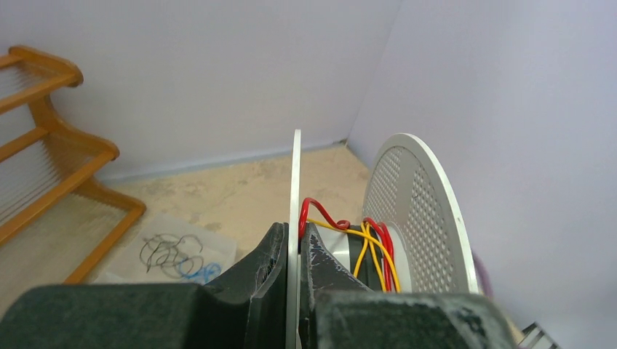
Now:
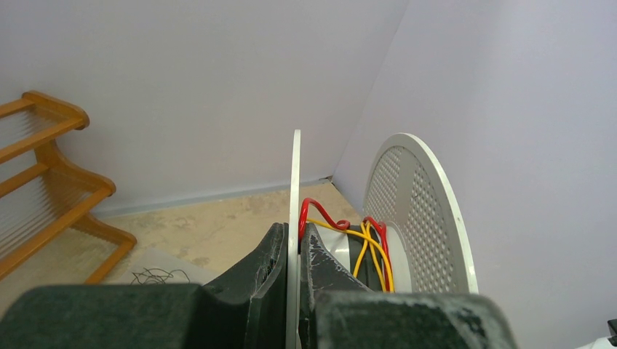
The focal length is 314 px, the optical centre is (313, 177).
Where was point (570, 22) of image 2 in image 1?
out of view
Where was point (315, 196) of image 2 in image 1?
[329, 161]
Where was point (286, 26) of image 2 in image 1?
out of view
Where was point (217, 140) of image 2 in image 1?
[224, 101]
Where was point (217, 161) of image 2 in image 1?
[226, 123]
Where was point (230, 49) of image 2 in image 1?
out of view
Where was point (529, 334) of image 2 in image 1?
[562, 296]
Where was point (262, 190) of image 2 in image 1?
[274, 154]
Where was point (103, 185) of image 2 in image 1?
[106, 148]
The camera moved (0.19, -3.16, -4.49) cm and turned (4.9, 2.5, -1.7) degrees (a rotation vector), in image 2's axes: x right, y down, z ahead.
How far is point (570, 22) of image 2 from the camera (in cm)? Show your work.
In image 1: out of view, so can't triangulate
Depth ≈ 57.2 cm
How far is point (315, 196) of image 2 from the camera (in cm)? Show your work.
In image 1: (329, 161)
Lens distortion: small
Without the rotation = (329, 161) rotated by (-4.9, -2.5, 1.7) degrees = (315, 188)
Parallax in y = 188 − 196 = -8 px, too small to triangulate
Depth ≈ 103.4 cm
